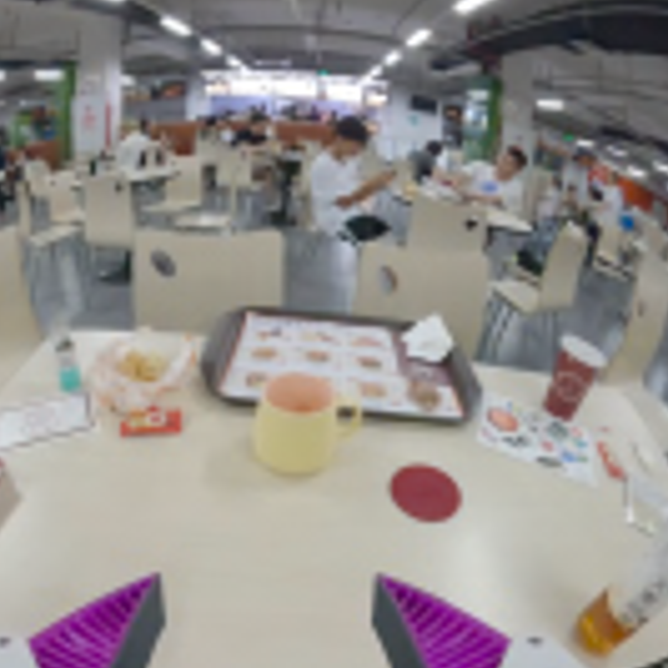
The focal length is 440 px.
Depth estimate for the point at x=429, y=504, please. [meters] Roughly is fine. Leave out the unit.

0.49

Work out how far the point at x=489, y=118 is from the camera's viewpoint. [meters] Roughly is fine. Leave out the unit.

6.38

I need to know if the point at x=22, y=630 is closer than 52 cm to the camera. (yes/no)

yes

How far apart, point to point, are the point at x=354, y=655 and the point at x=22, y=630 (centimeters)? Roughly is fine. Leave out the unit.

32

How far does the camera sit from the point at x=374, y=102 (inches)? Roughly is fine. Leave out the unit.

277

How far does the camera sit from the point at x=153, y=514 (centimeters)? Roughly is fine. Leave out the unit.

42

